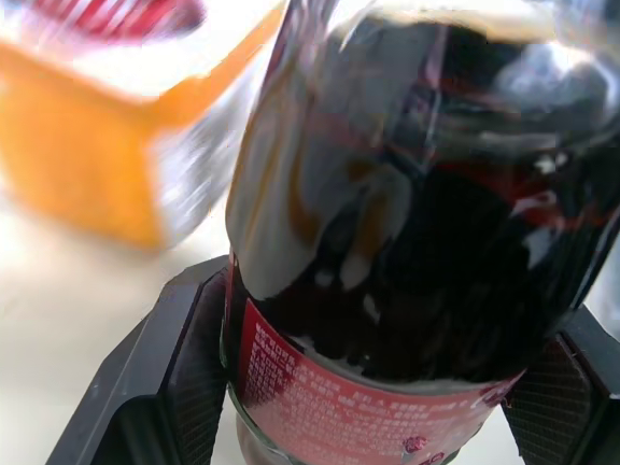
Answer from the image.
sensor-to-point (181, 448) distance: 6.3cm
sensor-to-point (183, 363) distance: 6.2cm
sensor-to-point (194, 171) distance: 15.3cm
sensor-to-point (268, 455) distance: 7.5cm
